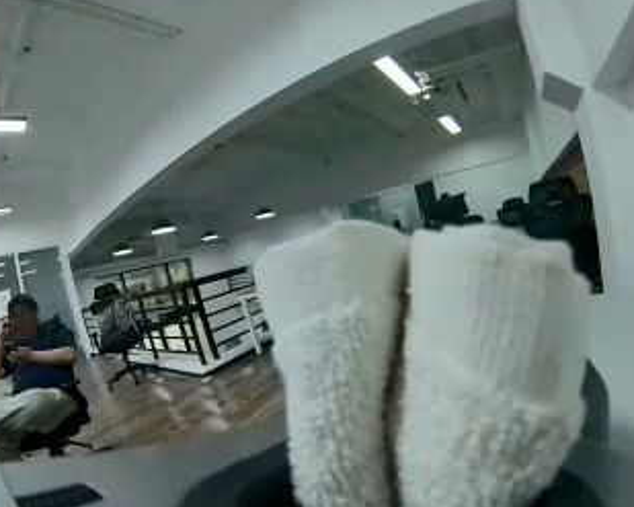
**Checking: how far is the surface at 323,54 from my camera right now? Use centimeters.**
186.0

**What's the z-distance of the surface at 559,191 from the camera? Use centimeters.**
161.1

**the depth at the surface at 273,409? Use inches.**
84.3

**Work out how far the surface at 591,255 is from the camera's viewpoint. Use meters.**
1.590

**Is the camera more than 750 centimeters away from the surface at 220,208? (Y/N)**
N

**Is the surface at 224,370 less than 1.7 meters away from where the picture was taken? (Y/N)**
N

